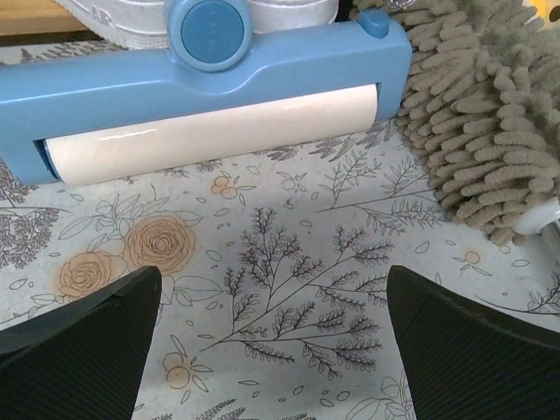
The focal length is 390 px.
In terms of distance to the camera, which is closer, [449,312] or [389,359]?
[449,312]

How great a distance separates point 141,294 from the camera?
12.6cm

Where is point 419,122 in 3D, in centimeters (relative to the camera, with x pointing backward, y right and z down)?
(-24.2, 8.7, -5.4)

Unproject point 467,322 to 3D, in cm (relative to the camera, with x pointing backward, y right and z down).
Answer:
(-8.7, 4.3, 2.6)

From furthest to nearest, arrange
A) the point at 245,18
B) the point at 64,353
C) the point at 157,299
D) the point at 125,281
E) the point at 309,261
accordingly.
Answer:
the point at 309,261 > the point at 245,18 > the point at 157,299 > the point at 125,281 > the point at 64,353

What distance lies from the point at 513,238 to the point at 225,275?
168 millimetres

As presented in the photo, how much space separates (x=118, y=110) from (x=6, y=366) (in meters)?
0.152

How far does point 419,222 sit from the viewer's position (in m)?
0.229

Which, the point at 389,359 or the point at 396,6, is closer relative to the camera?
the point at 389,359

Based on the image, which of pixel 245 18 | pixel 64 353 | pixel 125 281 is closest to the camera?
pixel 64 353

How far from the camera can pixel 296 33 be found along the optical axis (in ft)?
0.683

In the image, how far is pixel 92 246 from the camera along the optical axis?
0.205 meters

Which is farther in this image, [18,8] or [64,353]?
[18,8]

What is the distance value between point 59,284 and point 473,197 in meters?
0.224

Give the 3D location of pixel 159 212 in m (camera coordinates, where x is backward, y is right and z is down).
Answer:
(-0.218, -0.069, 0.002)

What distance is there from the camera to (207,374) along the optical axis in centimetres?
17.9

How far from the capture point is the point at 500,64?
21.4 cm

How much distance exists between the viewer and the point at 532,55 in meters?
0.204

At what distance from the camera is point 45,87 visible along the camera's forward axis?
0.574 feet

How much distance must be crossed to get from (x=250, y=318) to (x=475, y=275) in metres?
0.127

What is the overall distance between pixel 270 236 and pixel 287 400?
8.5 centimetres

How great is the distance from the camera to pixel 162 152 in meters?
0.211

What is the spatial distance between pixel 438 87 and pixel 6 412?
24.0 cm
